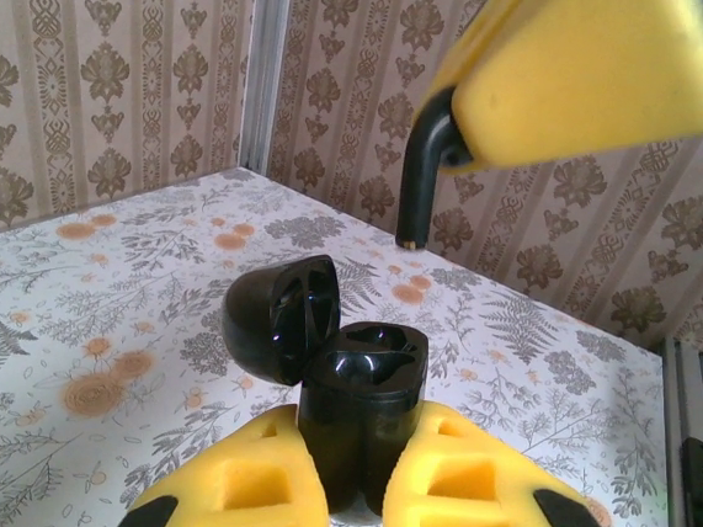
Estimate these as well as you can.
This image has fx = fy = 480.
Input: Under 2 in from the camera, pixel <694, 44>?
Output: nope
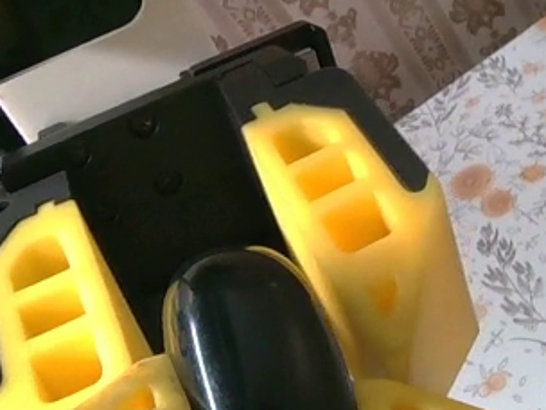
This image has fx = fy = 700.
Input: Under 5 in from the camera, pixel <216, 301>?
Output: yep
